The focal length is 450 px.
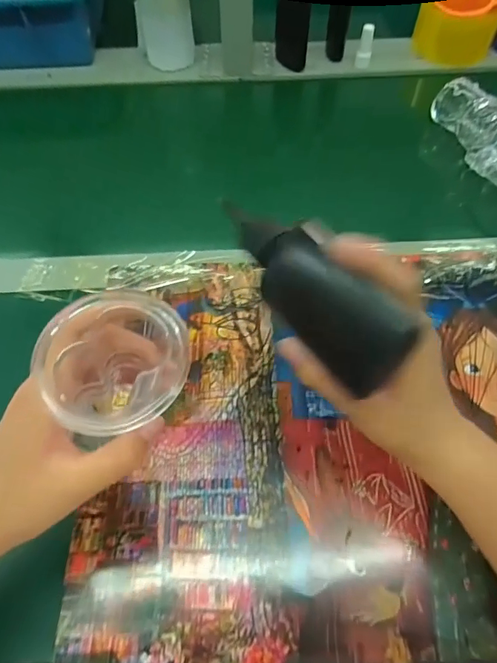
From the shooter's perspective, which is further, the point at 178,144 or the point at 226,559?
the point at 178,144

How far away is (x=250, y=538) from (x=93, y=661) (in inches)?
4.85

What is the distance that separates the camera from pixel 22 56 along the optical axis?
1.968ft

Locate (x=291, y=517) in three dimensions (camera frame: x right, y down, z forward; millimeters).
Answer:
(31, 137, 331)

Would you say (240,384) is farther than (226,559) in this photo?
Yes

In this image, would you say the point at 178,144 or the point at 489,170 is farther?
the point at 178,144

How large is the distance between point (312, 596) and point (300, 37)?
62.9 centimetres

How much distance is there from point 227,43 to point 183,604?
24.46 inches

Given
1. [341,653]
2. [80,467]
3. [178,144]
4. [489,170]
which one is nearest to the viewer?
[80,467]

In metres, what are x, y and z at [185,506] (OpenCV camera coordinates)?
(-0.047, 0.131, 0.335)

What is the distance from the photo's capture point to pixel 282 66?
625 millimetres

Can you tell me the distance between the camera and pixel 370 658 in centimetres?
28.9

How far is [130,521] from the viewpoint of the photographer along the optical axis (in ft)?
1.084

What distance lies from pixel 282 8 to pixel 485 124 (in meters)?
0.296

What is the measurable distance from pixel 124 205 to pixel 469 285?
683mm

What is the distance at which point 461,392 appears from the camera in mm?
378

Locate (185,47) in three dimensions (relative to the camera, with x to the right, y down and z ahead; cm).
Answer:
(-8.5, -38.4, 60.5)

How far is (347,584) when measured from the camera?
1.007 ft

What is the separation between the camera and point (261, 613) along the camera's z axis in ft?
0.984

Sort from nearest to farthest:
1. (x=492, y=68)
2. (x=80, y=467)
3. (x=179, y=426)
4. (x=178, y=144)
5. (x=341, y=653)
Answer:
(x=80, y=467), (x=341, y=653), (x=179, y=426), (x=492, y=68), (x=178, y=144)

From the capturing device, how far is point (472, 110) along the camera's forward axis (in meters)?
0.514

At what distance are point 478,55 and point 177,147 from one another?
18.94 inches

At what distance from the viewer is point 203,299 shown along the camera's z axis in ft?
1.400
